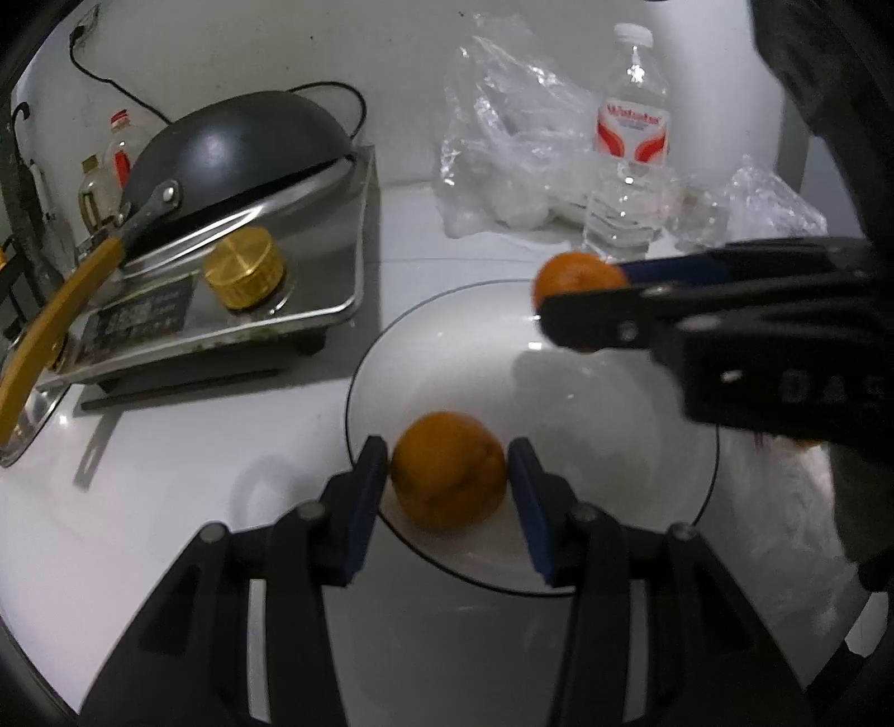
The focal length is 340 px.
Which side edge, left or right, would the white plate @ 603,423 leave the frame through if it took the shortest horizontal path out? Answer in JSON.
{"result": "right"}
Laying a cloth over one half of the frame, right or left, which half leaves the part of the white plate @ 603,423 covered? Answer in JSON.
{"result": "right"}
